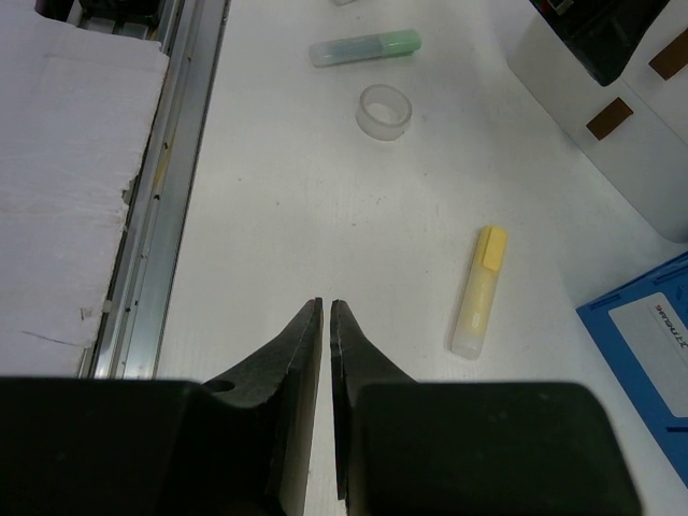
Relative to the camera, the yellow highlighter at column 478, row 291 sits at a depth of 33.6 cm.
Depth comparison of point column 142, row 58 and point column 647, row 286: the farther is point column 142, row 58.
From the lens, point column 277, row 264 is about 32.8 cm away.
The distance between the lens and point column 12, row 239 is 29.8 cm.
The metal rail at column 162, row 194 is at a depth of 34.1 cm.
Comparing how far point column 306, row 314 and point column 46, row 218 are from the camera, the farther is point column 46, row 218.
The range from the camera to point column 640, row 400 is 32.9 cm.
